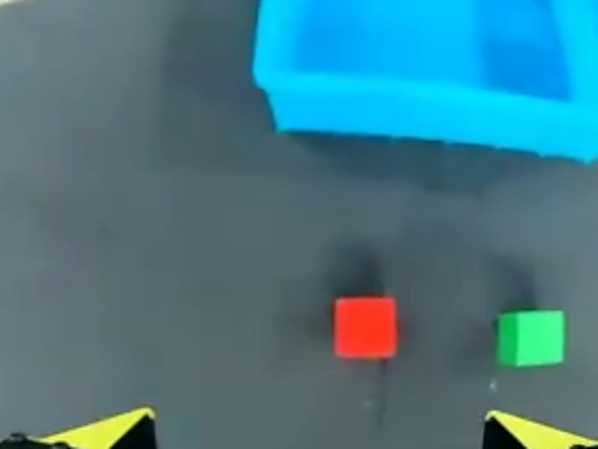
Question: The red cube seen at [364, 318] less wide than 1 centimetre?
1. Yes 2. No
Answer: 2.

Question: Determine whether the blue plastic box seen at [416, 20] or the red cube seen at [364, 318] is closer to the camera.
1. the blue plastic box 2. the red cube
Answer: 2.

